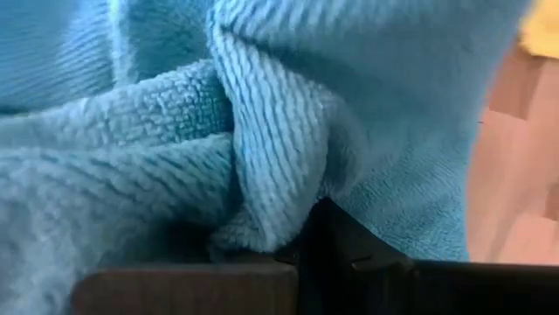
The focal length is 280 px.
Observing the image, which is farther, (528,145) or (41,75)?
(528,145)

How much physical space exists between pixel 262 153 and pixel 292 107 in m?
0.01

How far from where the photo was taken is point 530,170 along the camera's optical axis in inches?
7.57

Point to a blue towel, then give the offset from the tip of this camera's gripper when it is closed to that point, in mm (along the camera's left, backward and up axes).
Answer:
[262, 209], offset (15, 36, 6)

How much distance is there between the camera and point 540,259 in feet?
0.65

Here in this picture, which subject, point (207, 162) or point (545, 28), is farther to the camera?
point (545, 28)

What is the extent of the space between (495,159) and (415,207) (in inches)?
4.29

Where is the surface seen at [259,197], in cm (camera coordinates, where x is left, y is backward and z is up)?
(0.6, -7.4, -1.0)

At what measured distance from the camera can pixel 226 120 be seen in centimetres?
8.5

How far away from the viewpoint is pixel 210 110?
0.08 metres

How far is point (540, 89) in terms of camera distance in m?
0.19

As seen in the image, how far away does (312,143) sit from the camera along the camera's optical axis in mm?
76

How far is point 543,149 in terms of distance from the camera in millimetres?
191

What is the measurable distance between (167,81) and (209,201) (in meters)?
0.04

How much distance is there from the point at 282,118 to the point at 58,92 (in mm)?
93

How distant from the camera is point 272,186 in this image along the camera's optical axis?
0.243 ft

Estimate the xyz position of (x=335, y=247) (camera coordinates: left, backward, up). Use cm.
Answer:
(-1.3, -6.9, -2.1)

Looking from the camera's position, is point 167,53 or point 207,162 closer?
point 207,162
